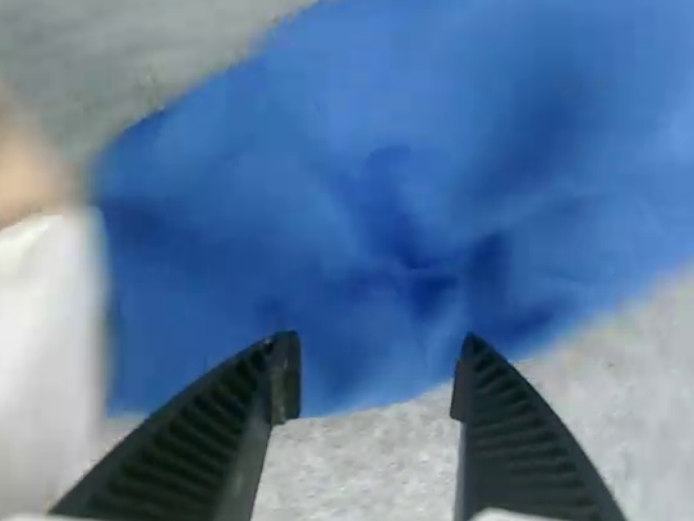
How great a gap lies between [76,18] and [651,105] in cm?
18.0

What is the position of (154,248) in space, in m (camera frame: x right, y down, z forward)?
(-0.058, -0.003, 0.172)

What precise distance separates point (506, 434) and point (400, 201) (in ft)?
0.338

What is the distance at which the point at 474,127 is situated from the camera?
0.605ft

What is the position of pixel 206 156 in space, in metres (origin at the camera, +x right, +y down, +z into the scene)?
(-0.040, -0.030, 0.165)

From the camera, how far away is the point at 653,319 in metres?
0.251

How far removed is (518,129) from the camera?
189 millimetres

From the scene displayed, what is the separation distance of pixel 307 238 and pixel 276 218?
0.040ft

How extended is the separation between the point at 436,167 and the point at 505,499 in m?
0.122

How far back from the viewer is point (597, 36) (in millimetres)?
181

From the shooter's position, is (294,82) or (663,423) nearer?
(294,82)

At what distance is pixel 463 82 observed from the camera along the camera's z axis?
177 mm

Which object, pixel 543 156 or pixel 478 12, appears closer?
pixel 478 12

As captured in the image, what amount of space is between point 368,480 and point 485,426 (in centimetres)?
16.3

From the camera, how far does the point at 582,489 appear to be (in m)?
0.085

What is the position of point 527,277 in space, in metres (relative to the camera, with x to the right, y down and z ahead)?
(0.068, 0.006, 0.217)

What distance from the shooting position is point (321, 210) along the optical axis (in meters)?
0.182

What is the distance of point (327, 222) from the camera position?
0.603 feet

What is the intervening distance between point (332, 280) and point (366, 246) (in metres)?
0.016

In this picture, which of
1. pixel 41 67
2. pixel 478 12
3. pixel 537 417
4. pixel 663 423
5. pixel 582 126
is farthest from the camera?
pixel 663 423

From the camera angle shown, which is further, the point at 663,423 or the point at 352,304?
the point at 663,423

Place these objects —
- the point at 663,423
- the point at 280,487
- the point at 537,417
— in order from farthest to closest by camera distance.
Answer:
the point at 663,423, the point at 280,487, the point at 537,417

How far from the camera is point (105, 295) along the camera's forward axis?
173mm
